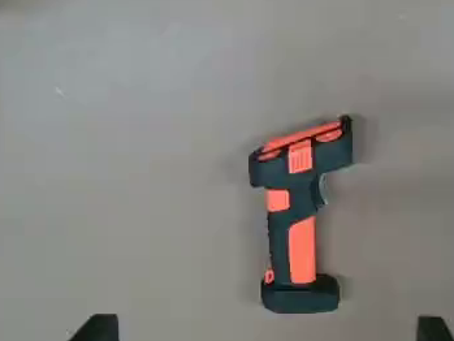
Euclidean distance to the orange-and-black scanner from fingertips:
321 mm
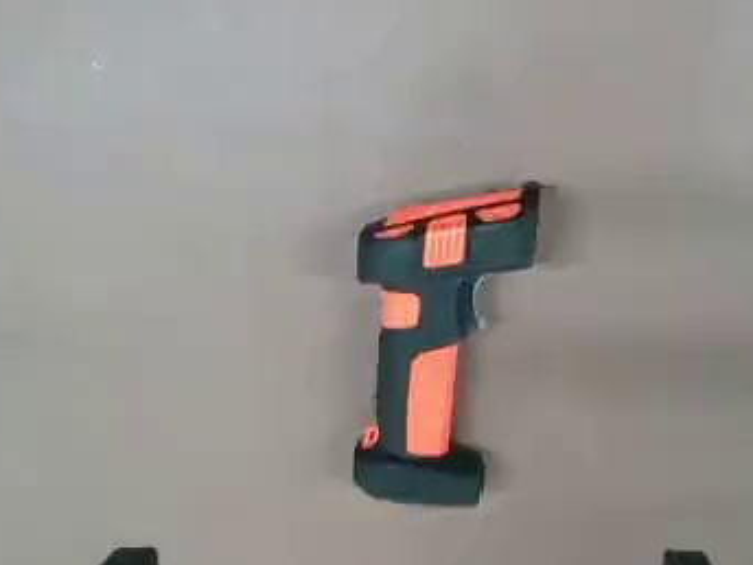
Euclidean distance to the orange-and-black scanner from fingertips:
319 mm
